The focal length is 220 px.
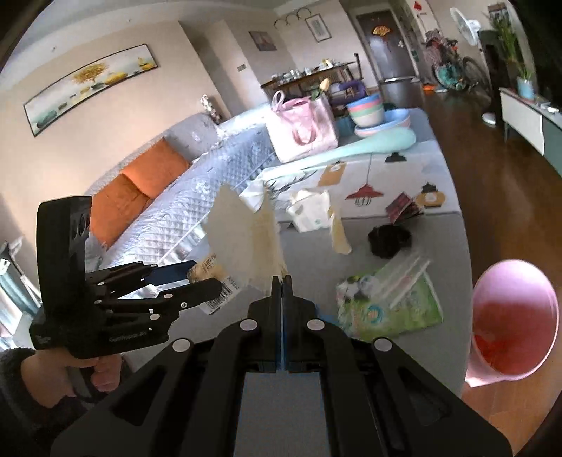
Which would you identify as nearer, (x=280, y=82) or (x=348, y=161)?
(x=348, y=161)

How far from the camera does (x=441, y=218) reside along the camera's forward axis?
0.887 feet

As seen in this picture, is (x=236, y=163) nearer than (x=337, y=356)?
No

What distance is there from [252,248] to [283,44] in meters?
5.24

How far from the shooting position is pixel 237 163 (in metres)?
1.39

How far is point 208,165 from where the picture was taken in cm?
134.8

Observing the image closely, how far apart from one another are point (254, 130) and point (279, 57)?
123.51 inches

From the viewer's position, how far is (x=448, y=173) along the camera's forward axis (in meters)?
0.33

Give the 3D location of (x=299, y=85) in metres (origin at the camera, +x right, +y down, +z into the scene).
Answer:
(0.355, -2.794, 3.464)

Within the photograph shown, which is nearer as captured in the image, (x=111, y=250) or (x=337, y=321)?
(x=337, y=321)

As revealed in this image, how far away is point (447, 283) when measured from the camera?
0.653 ft

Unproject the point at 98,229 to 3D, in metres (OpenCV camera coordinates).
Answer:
(-1.225, -0.007, 1.063)

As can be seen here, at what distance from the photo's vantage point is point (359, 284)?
0.25 meters

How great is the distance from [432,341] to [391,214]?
214mm

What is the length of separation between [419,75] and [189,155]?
5247 millimetres

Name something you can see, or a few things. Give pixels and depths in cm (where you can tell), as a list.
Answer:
- pink bin (509, 323)
- pale tissue (242, 239): 14.6 cm
- green wrapper (390, 302): 21.5 cm

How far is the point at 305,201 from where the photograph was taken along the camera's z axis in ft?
1.14

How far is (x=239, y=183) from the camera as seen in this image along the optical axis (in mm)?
1399
